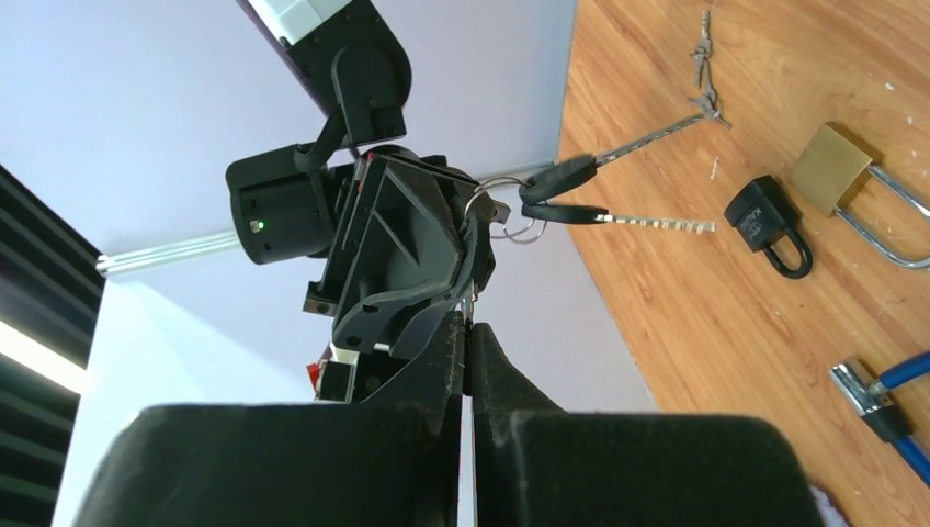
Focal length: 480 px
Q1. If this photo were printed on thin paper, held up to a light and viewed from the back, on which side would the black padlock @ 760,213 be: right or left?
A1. Left

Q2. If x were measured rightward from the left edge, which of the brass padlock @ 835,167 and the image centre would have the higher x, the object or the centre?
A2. The object

